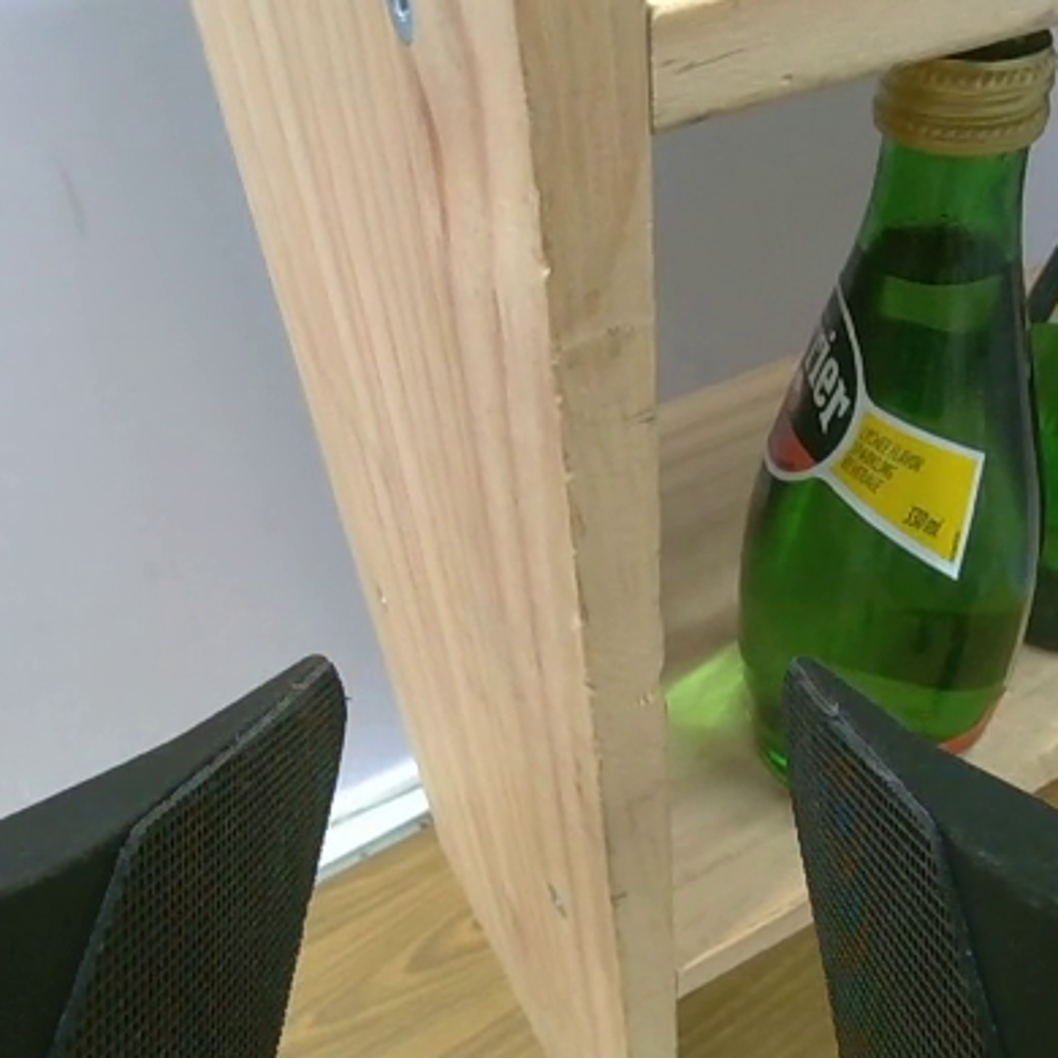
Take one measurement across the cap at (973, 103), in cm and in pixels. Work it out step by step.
Actual span: about 2.7 cm
Endpoints: (880, 127), (1051, 84)
Apparent span = sqrt((1051 - 880)^2 + (127 - 84)^2) = 176 px
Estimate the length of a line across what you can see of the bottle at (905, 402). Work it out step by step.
Actual span: about 4.7 cm
Endpoints: (788, 398), (1029, 407)
Apparent span = sqrt((1029 - 788)^2 + (407 - 398)^2) = 241 px
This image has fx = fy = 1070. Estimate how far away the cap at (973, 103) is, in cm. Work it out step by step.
Depth = focal length * actual span / apparent span = 1070 * 2.7 / 176 = 16.4 cm
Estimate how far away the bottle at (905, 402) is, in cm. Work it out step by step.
Depth = focal length * actual span / apparent span = 1070 * 4.7 / 241 = 20.9 cm
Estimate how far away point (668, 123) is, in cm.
11.7
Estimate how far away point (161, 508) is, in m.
0.41
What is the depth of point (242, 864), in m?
0.11
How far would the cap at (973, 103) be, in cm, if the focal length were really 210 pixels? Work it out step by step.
Depth = focal length * actual span / apparent span = 210 * 2.7 / 176 = 3.2 cm
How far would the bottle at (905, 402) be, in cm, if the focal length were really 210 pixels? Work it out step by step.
Depth = focal length * actual span / apparent span = 210 * 4.7 / 241 = 4.1 cm
